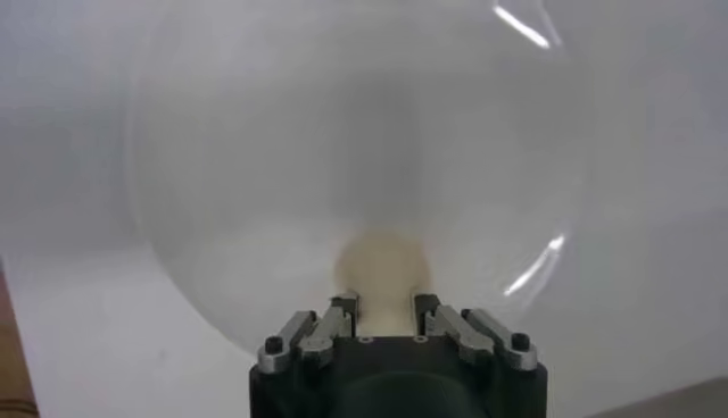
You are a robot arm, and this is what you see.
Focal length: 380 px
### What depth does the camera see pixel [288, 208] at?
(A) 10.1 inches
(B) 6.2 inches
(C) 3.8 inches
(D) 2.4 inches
(A)

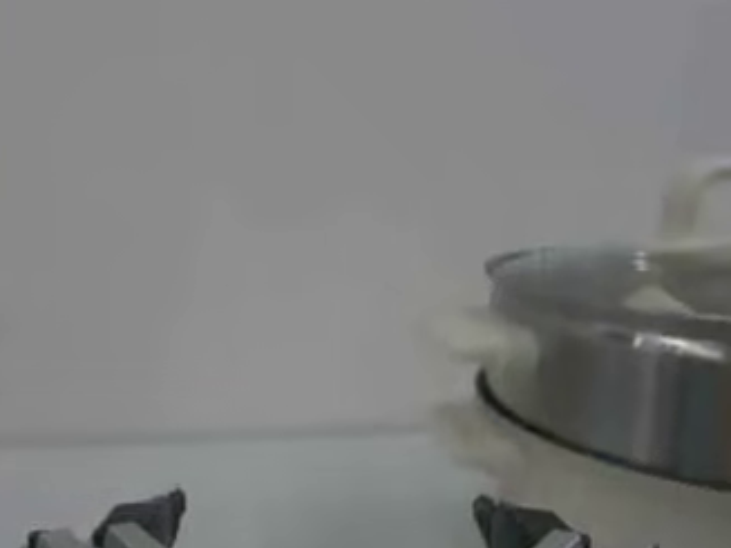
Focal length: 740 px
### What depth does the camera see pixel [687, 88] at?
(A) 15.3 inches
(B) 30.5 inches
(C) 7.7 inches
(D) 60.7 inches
(B)

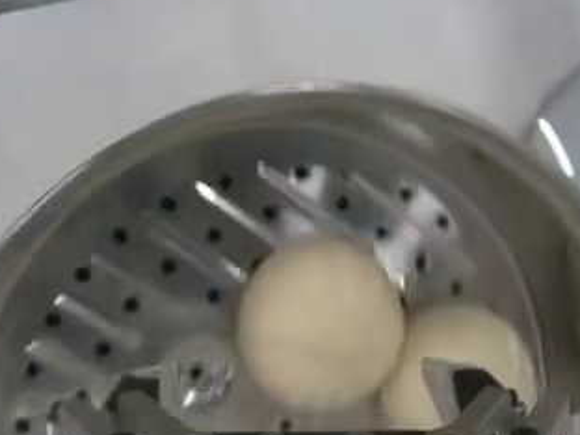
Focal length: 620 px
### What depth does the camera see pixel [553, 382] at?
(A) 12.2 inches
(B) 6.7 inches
(A)

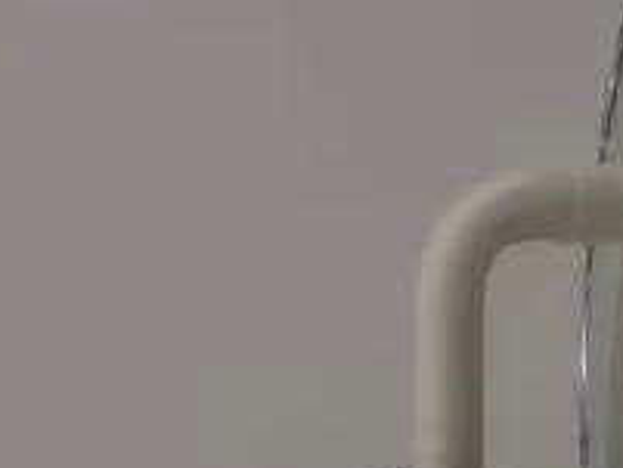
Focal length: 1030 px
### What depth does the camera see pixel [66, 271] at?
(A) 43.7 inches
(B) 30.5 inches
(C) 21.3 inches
(C)

